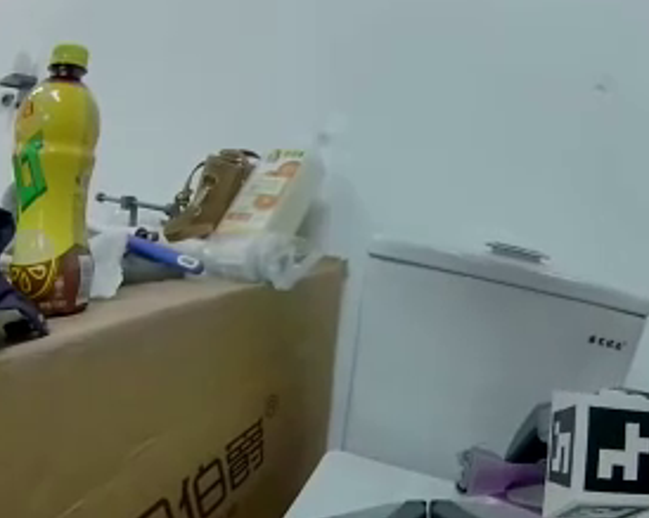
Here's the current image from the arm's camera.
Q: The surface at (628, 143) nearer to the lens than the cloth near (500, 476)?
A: no
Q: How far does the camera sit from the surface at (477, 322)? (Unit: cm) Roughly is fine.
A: I'd estimate 38 cm.
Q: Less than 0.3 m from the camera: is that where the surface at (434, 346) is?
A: no
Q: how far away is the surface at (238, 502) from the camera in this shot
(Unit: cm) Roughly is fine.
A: I'd estimate 42 cm.
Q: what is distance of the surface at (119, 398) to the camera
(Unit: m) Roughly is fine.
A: Around 0.27 m.
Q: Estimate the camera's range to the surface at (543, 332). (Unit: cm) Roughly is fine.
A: Close to 35 cm.
